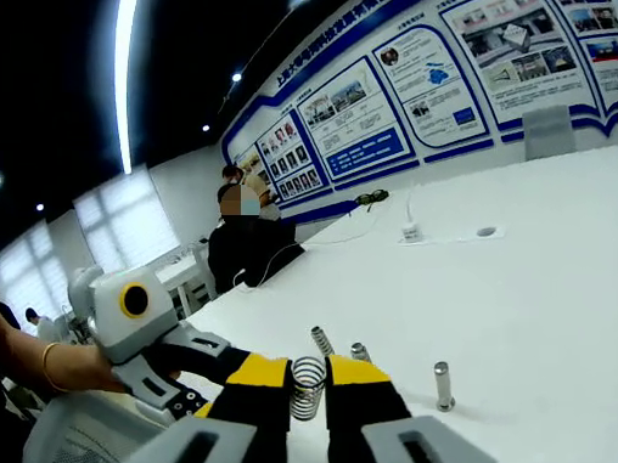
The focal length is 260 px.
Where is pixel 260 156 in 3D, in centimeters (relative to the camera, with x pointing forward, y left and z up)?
(393.8, 77.0, 121.3)

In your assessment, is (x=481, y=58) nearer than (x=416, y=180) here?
Yes

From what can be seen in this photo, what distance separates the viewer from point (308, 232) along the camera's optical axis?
13.293 feet

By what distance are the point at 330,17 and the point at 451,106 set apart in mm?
1511

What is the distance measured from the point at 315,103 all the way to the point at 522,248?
283.0cm

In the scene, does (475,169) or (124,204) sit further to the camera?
(124,204)

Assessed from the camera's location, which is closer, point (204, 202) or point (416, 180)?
point (416, 180)

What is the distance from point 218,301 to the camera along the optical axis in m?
0.745

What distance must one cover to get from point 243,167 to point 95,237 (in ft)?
10.206

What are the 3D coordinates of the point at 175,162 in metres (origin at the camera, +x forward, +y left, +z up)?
(4.385, 2.593, 1.364)

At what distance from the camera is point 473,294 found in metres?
0.284

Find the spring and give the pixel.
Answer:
(307, 385)

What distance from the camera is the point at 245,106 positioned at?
11.892 feet

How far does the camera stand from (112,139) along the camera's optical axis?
2.914 meters

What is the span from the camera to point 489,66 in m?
1.259

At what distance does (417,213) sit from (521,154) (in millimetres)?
1609

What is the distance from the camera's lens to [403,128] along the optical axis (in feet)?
6.970

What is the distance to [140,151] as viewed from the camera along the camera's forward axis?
3.883m
